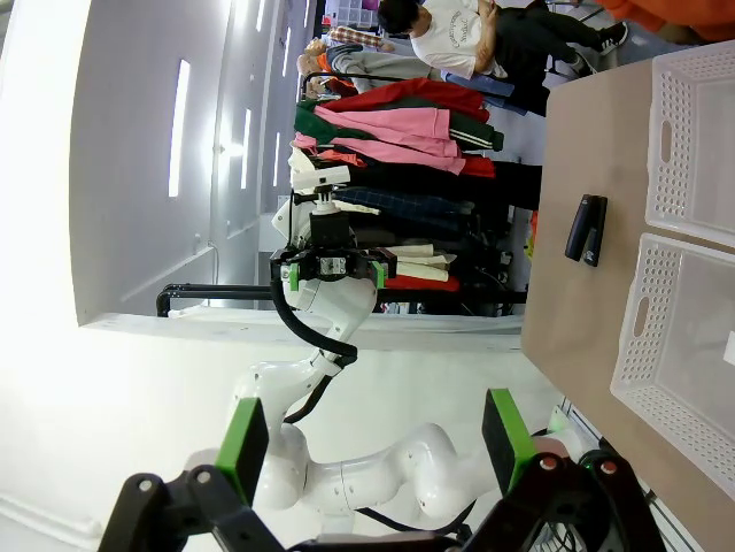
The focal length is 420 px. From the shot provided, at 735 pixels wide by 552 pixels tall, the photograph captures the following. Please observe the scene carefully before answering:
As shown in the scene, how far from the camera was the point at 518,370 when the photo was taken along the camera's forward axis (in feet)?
6.406

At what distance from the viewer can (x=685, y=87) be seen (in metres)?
0.372

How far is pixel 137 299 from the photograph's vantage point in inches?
94.03

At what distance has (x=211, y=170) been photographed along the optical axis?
367.6 centimetres

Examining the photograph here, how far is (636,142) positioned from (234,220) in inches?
176.83

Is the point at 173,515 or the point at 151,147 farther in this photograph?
the point at 151,147

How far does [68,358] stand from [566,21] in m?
2.917

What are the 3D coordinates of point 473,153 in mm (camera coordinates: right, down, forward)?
(469, -607, 1839)

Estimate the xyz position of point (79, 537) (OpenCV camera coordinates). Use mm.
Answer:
(-1857, 1604, 1809)

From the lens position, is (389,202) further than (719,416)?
Yes

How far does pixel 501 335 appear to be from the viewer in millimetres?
2157

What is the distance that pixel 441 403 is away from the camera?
197.2cm

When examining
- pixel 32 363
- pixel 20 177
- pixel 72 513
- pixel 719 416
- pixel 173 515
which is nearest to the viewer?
pixel 173 515

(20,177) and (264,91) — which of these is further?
(264,91)

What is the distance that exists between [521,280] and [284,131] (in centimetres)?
409.2

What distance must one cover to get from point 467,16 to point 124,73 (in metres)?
1.892

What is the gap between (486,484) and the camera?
759 mm

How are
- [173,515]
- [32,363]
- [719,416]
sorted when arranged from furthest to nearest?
[32,363] → [719,416] → [173,515]

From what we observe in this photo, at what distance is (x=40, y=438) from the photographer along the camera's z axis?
1.805 metres

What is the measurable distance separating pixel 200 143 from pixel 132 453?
103.19 inches

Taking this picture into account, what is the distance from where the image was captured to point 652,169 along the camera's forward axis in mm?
401

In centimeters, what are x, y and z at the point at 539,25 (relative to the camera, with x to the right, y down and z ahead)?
(72.1, -111.9, 146.6)

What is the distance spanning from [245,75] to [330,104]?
3.381 metres
